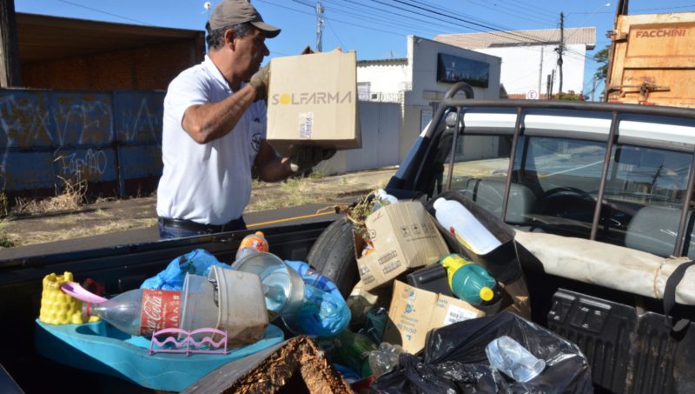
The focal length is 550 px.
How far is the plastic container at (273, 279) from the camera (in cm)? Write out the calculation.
Endpoints: (245, 253), (294, 311)
Real size ~ 28.9 cm
Size in the image = sqrt((294 - 245)**2 + (311 - 253)**2) = 76 px
Distance from the camera = focal length * real size / size in the image = 550 * 28.9 / 76 = 209.1 cm
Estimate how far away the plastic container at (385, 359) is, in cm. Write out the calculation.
Endpoints: (371, 375), (403, 349)
Real size ~ 15.0 cm
Size in the image = sqrt((403 - 371)**2 + (375 - 349)**2) = 41 px
Distance from the camera = focal length * real size / size in the image = 550 * 15.0 / 41 = 201.2 cm
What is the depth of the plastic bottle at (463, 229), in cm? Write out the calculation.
Endpoints: (436, 199), (492, 251)
Real size ~ 32.5 cm
Size in the image = sqrt((492 - 436)**2 + (251 - 199)**2) = 76 px
Distance from the camera = focal length * real size / size in the image = 550 * 32.5 / 76 = 235.2 cm
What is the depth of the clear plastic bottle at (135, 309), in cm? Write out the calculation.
Endpoints: (89, 312), (181, 312)
Real size ~ 28.7 cm
Size in the image = 181 - 89 = 92 px
Distance from the camera = focal length * real size / size in the image = 550 * 28.7 / 92 = 171.6 cm
